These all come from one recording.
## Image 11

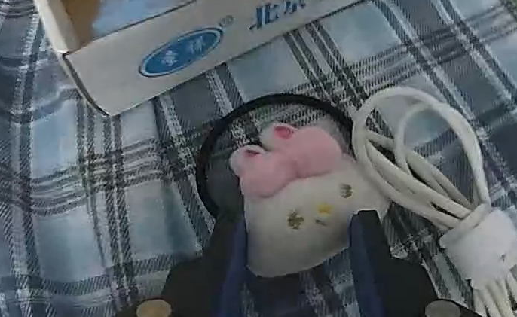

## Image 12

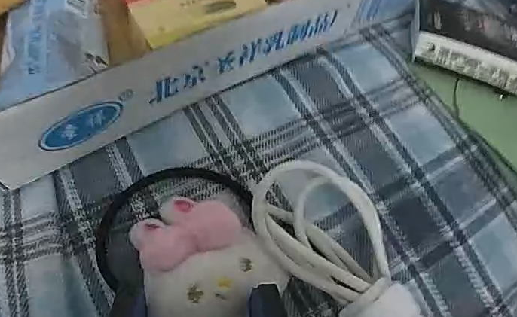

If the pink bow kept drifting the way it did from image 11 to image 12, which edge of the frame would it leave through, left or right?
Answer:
Left.
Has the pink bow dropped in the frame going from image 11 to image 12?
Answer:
Yes.
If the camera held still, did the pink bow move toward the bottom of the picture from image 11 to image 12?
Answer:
Yes.
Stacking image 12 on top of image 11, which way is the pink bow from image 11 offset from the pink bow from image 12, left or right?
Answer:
Right.
